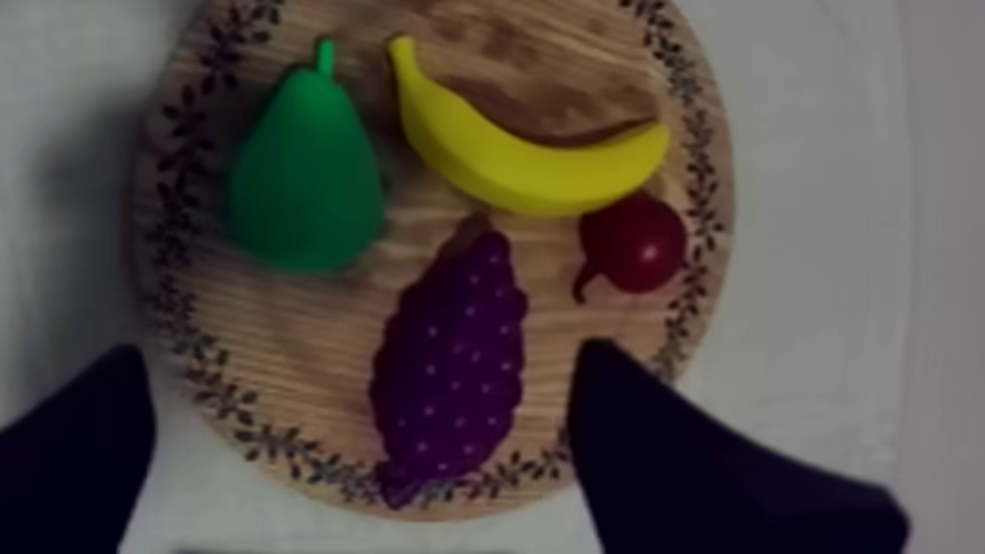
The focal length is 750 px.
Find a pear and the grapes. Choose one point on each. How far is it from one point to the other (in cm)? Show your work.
Pear: pixel (306, 180), depth ≈ 27.7 cm
Grapes: pixel (453, 354), depth ≈ 30.4 cm
Gap in the image plane ≈ 9.2 cm
Depth gap = 30.4 − 27.7 = 2.7 cm
Straight-line distance = √(gap in the image plane² + depth gap²) = √(9.2² + 2.7²) = 9.6 cm
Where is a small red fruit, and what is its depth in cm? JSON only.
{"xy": [636, 245], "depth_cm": 33.1}
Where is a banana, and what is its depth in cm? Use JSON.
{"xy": [529, 151], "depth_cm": 31.7}
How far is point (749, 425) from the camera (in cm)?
42.0
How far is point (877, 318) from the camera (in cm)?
44.7
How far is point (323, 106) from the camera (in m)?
0.284
